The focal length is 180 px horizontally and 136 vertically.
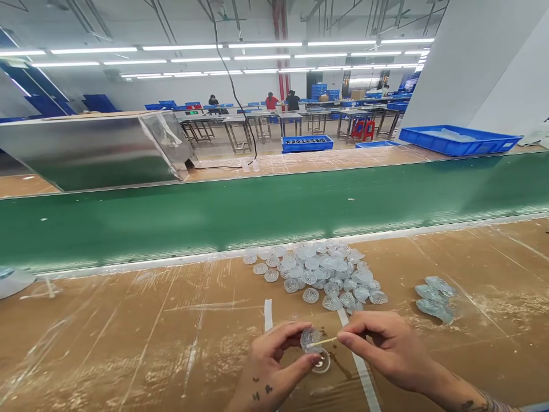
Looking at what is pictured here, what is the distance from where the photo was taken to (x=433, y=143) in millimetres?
1128

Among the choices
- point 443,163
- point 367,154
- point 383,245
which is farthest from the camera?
point 367,154

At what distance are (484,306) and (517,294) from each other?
0.102 meters

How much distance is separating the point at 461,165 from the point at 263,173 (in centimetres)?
120.6

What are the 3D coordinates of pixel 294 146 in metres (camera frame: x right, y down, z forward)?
(0.264, -0.975, 2.193)

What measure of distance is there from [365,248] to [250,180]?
763mm

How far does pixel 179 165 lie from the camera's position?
1.096 meters

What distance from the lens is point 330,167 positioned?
3.301 feet

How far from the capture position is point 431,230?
0.535m

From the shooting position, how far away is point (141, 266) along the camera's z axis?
0.551m

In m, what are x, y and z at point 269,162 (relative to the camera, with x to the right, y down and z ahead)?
(-0.028, -0.375, 1.180)

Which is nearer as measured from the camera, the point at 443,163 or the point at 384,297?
the point at 384,297

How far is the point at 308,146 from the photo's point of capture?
2.184 metres

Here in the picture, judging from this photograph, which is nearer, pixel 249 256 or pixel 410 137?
pixel 249 256

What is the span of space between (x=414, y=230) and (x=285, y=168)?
775 millimetres

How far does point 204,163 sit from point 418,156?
4.794ft

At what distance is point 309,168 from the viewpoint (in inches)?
40.14

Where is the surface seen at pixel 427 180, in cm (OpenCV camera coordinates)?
(97.0, -21.3, 103.5)

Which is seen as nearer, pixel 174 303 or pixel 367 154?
pixel 174 303

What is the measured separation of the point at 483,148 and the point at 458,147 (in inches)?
6.71

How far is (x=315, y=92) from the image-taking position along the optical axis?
642.1 cm

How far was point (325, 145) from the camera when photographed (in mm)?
2052

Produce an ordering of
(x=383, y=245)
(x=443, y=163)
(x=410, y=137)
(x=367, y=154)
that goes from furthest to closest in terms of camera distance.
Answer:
1. (x=410, y=137)
2. (x=367, y=154)
3. (x=443, y=163)
4. (x=383, y=245)
